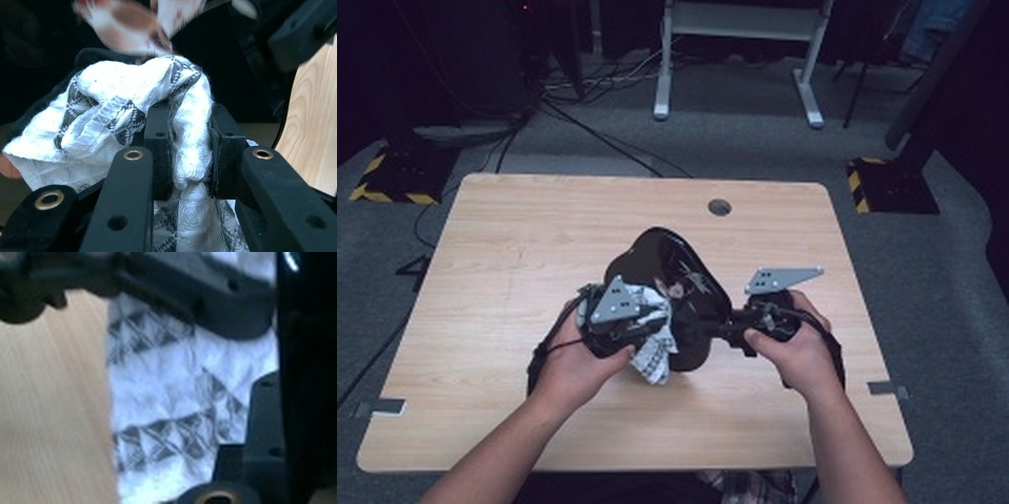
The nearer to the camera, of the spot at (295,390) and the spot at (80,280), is the spot at (295,390).
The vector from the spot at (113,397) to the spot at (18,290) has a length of 2.1 inches.
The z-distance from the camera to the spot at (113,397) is 7.5 inches.
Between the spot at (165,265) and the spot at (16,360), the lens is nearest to the spot at (165,265).
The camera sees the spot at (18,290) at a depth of 6.0 inches.
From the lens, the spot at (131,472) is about 7.4 inches away.
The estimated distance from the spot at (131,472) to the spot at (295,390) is 5.1 inches.
